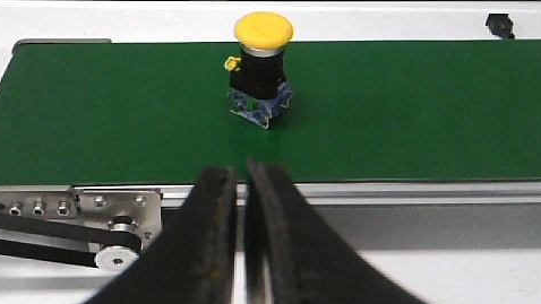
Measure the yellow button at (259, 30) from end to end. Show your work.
Actual span ≈ 3.6 cm
Endpoints: (234, 30), (292, 30)
Span in pixels = 292 - 234 = 58 px
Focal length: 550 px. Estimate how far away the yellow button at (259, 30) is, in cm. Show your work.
Distance from the camera = focal length · actual span / span in pixels = 550 · 3.6 / 58 = 34.1 cm
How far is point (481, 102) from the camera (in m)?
0.40
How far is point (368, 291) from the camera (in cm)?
6.9
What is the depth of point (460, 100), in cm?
40.6
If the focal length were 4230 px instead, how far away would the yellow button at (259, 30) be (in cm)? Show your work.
Distance from the camera = focal length · actual span / span in pixels = 4230 · 3.6 / 58 = 262.6 cm
